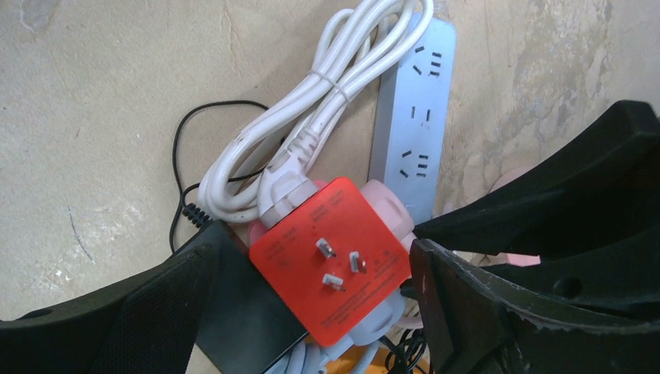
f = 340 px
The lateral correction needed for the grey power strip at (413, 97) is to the right.
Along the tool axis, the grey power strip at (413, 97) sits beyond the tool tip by 4.6 in.
